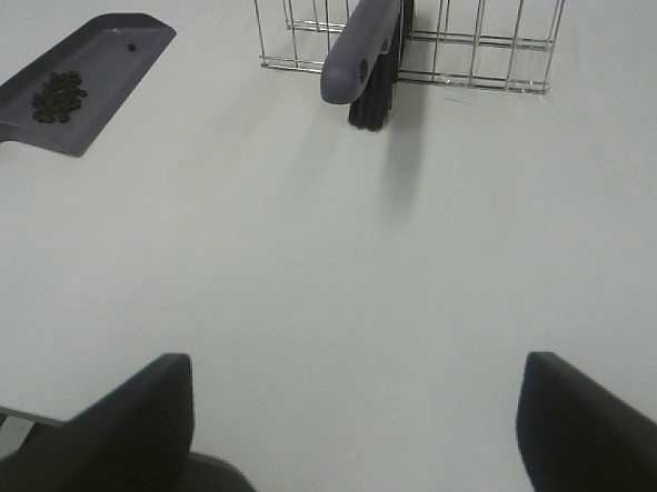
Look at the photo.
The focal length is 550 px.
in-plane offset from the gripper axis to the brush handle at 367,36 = right: 1.4 centimetres, up: 7.1 centimetres
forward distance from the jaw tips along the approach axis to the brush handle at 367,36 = 31.5 centimetres
